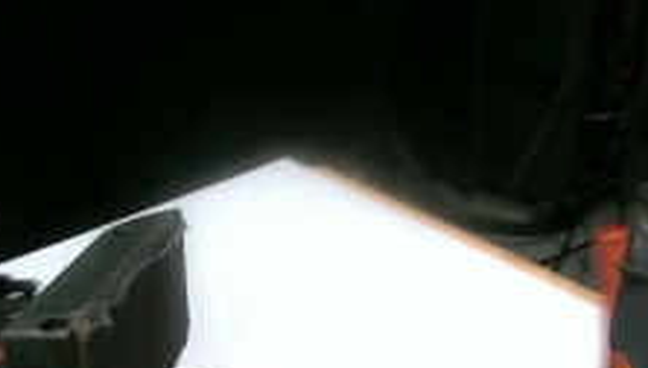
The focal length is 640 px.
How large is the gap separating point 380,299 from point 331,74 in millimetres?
1252

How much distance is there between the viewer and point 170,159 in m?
1.459

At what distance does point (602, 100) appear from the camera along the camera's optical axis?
186.1 centimetres

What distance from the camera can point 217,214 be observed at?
720 millimetres

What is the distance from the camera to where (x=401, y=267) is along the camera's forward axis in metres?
0.604

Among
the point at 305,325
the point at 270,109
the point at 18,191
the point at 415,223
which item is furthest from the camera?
the point at 270,109

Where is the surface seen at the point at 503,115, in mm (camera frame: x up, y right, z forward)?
(180, 476, 1684)

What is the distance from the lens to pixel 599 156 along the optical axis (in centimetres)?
186.1

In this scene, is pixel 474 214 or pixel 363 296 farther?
pixel 474 214

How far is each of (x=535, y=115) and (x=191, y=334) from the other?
4.343ft

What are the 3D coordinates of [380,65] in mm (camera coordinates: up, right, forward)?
(311, 152, 1701)

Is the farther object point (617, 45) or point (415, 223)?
point (617, 45)

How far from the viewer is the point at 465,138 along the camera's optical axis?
1735mm

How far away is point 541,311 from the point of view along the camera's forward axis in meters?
0.531

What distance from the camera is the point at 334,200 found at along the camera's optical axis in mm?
733

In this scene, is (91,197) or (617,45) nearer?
(91,197)

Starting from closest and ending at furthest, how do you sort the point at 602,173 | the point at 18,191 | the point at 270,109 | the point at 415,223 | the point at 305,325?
the point at 305,325 → the point at 415,223 → the point at 18,191 → the point at 270,109 → the point at 602,173

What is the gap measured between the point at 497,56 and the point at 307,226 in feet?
3.613

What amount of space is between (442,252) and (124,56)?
3.000 feet

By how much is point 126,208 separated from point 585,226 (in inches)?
50.02

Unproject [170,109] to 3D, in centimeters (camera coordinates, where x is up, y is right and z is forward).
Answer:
(16.3, -33.8, 142.3)

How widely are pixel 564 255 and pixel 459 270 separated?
48.42 inches

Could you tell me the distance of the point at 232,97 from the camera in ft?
5.036
